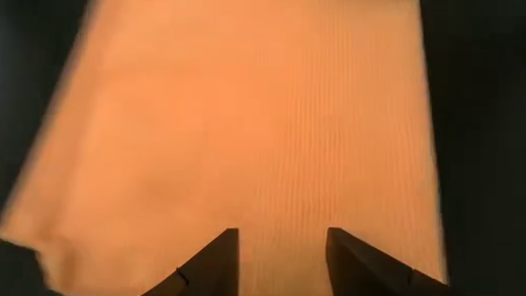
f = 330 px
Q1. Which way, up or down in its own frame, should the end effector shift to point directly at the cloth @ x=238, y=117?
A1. up

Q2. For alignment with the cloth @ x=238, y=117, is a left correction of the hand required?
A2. yep

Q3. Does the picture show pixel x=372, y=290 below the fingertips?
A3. yep

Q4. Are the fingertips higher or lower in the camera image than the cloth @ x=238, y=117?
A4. lower

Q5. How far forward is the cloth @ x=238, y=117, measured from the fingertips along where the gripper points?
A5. 5.1 centimeters

